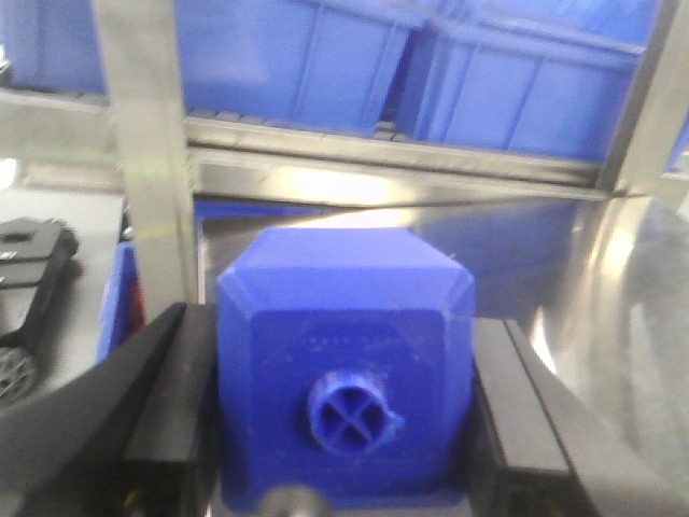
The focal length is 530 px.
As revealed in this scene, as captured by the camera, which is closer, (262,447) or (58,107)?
(262,447)

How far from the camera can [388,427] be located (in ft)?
0.273

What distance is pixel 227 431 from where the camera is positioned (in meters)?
0.088

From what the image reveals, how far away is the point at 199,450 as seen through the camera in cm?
7.6

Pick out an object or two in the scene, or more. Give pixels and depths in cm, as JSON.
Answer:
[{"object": "shelf", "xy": [409, 162], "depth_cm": 64.9}]

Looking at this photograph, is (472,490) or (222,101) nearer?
(472,490)

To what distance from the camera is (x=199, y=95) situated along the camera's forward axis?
1.991 feet

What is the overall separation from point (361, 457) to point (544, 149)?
2.341 feet

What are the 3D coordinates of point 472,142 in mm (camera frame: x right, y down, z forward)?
(184, -118, 691)

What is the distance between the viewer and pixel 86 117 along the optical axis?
0.520 m

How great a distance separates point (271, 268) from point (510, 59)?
63.5 centimetres

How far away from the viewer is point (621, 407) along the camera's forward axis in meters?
0.390

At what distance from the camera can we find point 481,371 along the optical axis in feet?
0.305

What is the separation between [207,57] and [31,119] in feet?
0.619

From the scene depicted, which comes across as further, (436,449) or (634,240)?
(634,240)

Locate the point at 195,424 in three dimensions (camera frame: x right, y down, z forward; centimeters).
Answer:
(-2.0, 2.9, 8.0)

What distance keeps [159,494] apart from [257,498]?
19mm

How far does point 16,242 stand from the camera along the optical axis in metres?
1.374
